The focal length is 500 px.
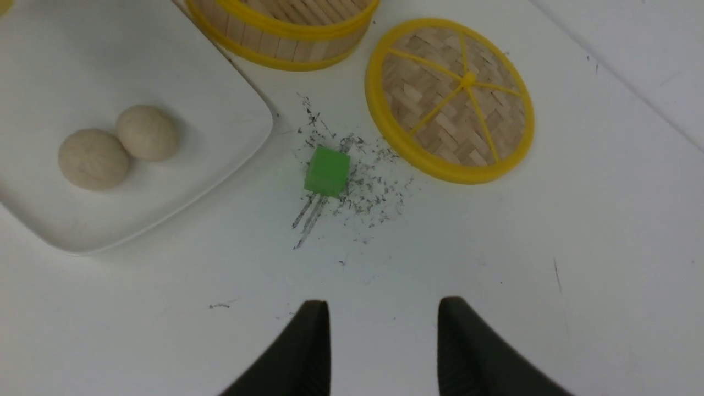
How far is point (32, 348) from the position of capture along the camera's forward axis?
0.381 meters

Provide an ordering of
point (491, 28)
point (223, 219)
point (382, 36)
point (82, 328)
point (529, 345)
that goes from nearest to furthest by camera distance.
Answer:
point (82, 328)
point (223, 219)
point (529, 345)
point (382, 36)
point (491, 28)

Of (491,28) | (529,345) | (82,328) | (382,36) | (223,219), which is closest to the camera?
(82,328)

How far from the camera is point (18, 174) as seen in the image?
42.0cm

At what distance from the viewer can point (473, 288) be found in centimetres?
53.2

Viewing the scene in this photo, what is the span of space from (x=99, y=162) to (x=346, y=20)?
304 millimetres

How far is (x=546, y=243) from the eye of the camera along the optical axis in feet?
1.932

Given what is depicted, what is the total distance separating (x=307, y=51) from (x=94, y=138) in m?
0.232

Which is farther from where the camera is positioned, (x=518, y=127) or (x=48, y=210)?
(x=518, y=127)

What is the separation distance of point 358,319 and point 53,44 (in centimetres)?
39.0

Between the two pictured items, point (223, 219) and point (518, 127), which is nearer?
point (223, 219)

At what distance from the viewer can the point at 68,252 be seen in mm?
397

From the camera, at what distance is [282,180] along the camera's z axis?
50.7 cm

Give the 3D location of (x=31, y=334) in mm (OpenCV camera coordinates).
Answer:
(-255, 98, 385)

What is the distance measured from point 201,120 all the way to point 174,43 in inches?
3.66

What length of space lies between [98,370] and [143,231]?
114mm

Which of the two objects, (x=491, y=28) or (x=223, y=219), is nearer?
(x=223, y=219)

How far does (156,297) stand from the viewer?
16.73 inches

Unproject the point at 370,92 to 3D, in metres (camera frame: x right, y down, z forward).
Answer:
(0.009, -0.132, 0.573)

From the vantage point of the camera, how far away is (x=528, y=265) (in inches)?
22.32

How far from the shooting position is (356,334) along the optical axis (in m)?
0.471

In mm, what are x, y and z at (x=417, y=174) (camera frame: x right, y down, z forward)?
(62, -37, 567)

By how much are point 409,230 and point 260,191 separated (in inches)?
6.38
